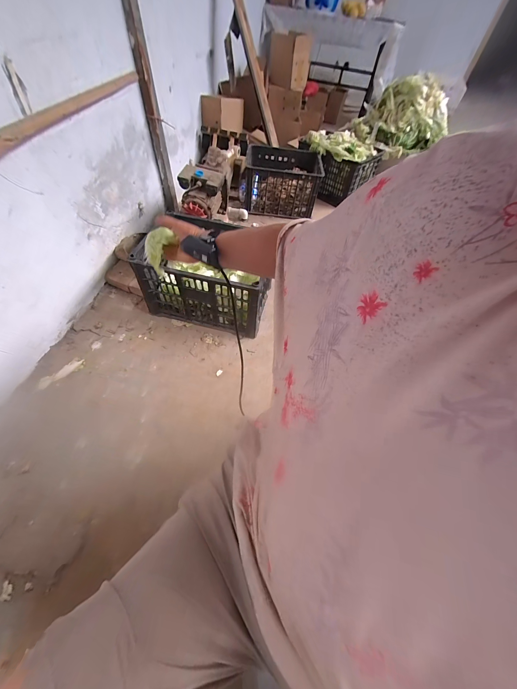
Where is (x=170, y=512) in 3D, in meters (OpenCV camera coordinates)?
(-0.233, 0.442, 0.660)

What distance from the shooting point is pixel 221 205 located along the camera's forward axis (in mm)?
1151

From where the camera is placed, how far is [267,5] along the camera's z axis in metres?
1.22

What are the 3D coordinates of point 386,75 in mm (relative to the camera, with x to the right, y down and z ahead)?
(855, -1804, 1675)

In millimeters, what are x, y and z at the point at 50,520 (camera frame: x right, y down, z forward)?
(-551, 467, 663)

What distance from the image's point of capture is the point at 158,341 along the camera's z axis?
988 mm

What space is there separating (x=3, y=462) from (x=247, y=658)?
0.85 meters

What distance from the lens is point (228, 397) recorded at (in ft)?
2.88

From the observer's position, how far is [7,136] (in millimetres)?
608

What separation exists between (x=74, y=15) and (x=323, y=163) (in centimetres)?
106.8

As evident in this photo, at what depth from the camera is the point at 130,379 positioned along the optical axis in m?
0.88

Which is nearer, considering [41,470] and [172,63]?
[41,470]

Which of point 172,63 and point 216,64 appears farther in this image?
point 216,64

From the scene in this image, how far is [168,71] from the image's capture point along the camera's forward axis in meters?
1.08

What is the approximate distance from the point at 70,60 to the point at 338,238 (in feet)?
3.65

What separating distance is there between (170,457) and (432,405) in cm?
75.7

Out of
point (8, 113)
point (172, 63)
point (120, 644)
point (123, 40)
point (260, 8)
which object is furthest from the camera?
point (260, 8)

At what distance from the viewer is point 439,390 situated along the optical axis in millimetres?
129

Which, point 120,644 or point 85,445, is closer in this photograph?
point 120,644

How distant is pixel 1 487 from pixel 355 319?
1.03m

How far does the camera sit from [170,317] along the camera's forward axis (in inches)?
41.03

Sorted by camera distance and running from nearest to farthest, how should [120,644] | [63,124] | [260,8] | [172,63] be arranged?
1. [120,644]
2. [63,124]
3. [172,63]
4. [260,8]

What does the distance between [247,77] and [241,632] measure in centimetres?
189.3
